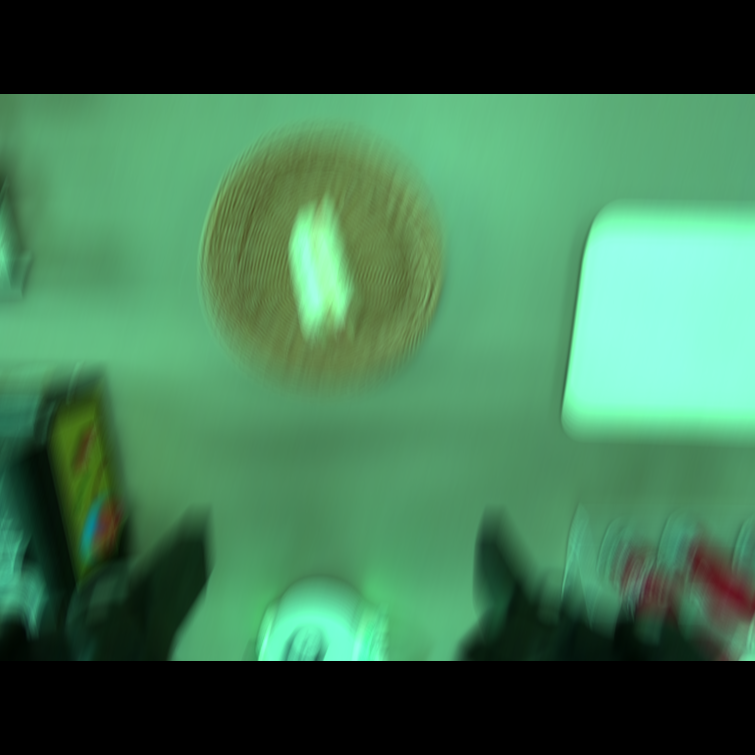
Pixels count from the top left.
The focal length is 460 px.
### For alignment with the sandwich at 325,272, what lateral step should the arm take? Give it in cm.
4.7 centimetres left

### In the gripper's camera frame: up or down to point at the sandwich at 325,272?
up

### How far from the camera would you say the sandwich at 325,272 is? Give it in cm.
around 50.6 centimetres

